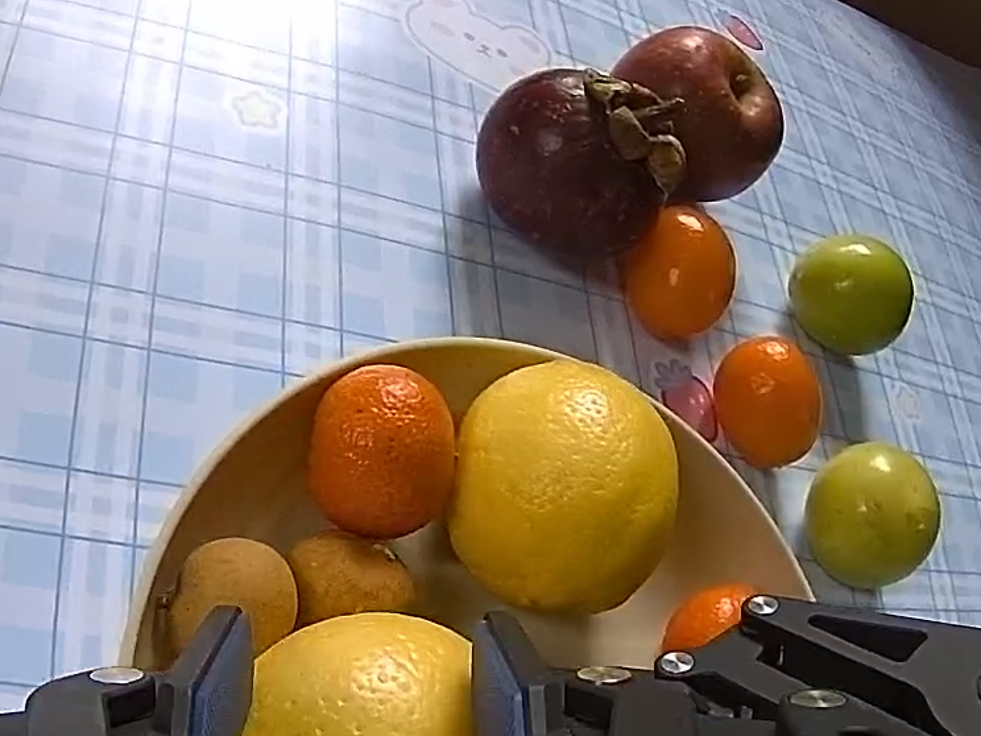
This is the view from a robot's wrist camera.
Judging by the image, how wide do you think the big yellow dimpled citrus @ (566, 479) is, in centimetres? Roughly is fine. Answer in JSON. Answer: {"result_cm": 5}
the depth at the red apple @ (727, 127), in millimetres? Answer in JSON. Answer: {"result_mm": 311}
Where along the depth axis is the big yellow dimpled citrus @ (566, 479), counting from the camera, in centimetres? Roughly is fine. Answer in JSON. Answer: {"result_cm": 21}
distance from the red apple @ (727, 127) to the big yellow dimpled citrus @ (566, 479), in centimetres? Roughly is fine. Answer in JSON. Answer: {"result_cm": 17}
